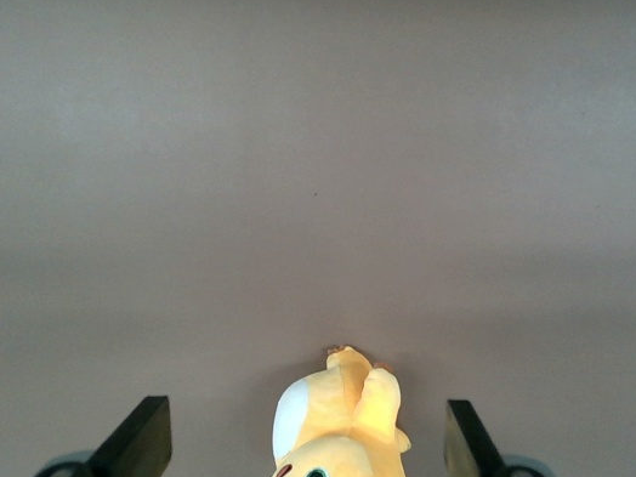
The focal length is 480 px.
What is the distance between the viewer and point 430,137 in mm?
515

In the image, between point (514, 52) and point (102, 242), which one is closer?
point (514, 52)

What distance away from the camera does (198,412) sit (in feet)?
1.89

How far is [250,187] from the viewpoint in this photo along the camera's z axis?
21.14 inches

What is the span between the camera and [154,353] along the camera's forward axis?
22.51 inches

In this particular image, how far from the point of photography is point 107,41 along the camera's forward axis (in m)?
0.53

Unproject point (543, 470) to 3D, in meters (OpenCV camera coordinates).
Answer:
(0.281, 0.289, 0.592)

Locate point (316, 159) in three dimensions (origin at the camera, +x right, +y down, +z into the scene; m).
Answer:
(-0.002, -0.086, 0.527)

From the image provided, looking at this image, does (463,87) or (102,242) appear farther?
(102,242)

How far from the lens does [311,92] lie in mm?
519

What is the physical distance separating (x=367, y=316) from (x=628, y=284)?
0.29 m

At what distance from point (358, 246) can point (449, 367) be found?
0.17m

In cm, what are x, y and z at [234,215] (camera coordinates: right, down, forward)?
(-9.2, -2.6, 54.3)

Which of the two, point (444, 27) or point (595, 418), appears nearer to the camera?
point (444, 27)

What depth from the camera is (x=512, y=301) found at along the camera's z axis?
53.1 centimetres

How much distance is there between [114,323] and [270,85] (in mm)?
323

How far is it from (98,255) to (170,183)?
0.385ft

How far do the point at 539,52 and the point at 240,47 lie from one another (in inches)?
12.49

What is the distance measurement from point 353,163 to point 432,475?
390 millimetres

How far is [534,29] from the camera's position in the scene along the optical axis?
0.49 metres

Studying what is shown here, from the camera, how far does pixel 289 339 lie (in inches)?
21.80
